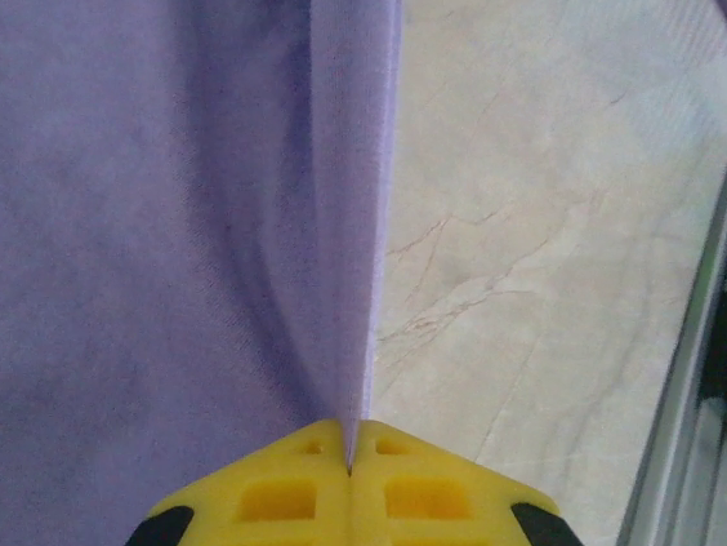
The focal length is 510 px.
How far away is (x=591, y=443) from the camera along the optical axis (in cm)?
23.5

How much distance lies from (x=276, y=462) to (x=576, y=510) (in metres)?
0.19

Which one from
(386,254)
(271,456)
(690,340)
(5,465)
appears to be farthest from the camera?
(690,340)

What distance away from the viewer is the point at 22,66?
12.9 centimetres

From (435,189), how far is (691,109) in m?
0.28

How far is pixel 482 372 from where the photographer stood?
20.4 cm

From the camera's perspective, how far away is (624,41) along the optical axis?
1.075 ft

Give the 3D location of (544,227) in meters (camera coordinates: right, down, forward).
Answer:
(0.086, -0.022, 0.244)

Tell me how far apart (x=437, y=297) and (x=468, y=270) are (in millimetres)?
22

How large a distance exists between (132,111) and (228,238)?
0.05m

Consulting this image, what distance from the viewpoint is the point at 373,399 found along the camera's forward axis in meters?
0.17

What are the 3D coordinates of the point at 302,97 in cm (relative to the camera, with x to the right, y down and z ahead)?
(-2.1, -6.1, 17.5)

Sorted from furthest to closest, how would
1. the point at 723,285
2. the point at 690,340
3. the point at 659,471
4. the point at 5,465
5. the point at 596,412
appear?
the point at 723,285
the point at 690,340
the point at 659,471
the point at 596,412
the point at 5,465

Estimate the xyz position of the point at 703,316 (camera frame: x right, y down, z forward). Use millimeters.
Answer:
(208, 27, 316)

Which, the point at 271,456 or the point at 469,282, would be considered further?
the point at 469,282

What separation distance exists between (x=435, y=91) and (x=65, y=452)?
7.37 inches

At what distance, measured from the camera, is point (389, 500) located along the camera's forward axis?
71 mm

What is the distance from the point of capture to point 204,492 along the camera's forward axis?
0.07 meters

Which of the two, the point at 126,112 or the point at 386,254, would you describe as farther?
the point at 386,254

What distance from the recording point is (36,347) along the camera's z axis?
0.397 feet

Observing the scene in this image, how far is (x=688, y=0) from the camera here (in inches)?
15.91

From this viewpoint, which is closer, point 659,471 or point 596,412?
point 596,412

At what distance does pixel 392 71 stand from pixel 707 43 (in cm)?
35.3
